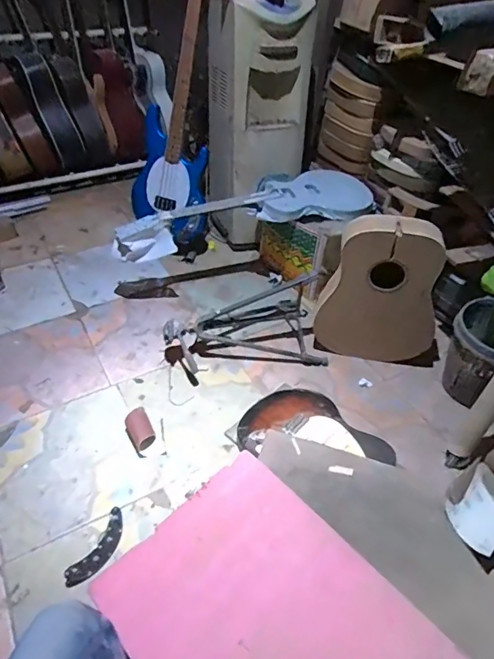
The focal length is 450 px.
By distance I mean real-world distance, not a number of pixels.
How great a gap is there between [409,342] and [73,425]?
3.548 ft

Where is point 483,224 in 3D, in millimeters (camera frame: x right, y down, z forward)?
(782, -347, 1506)

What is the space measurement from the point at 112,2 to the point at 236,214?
45.01 inches

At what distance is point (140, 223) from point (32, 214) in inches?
30.42

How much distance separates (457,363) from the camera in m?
1.40

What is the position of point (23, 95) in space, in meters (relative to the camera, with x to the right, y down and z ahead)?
(-1.022, -1.073, 2.083)

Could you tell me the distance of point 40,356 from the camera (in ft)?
5.09

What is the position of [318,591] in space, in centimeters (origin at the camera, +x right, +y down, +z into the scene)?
(10.9, 40.2, 69.8)

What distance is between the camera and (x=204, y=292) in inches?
71.08

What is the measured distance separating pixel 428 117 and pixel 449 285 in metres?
0.58

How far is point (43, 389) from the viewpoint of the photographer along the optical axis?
1463mm

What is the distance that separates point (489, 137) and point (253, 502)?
1330mm

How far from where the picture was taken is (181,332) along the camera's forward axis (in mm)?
1499

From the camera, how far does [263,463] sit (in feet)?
2.78

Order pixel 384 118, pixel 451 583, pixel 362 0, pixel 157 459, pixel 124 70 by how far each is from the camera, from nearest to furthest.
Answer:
pixel 451 583 → pixel 157 459 → pixel 362 0 → pixel 384 118 → pixel 124 70

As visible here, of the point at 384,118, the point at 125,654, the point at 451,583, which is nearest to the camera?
the point at 125,654

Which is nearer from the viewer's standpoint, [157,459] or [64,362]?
[157,459]

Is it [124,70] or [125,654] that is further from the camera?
[124,70]

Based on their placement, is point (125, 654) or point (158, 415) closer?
point (125, 654)

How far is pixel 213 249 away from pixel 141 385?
0.79 m

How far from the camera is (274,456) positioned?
2.812 feet

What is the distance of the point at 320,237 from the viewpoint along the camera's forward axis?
1.61m

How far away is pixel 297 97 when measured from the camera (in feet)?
5.54
